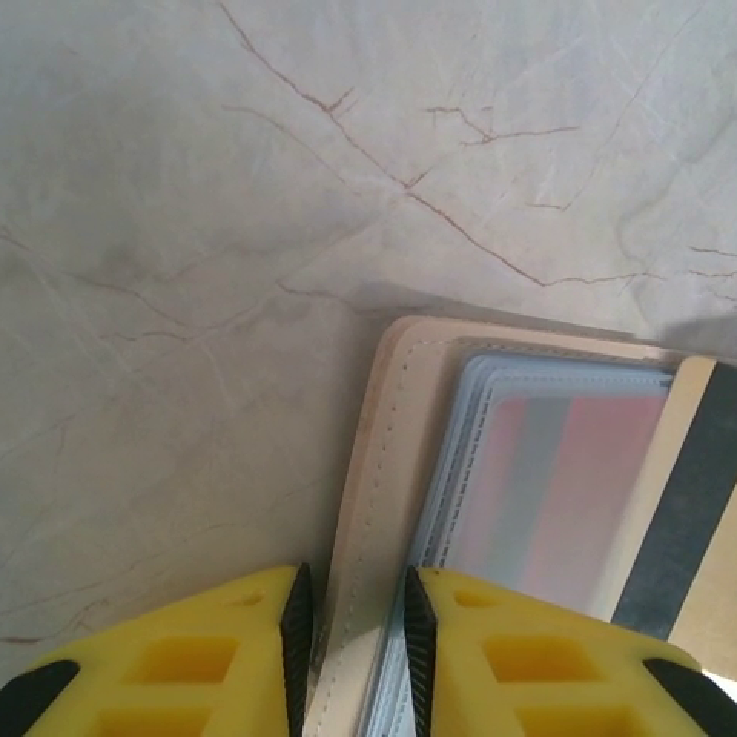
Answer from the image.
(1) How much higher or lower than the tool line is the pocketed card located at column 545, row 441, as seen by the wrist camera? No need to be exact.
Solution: up by 19 mm
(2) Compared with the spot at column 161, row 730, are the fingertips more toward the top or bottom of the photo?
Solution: top
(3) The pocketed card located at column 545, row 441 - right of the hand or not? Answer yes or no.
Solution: yes
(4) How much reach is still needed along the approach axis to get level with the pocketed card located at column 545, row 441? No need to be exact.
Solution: approx. 15 mm
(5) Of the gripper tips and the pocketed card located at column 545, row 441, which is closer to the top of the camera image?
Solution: the pocketed card located at column 545, row 441
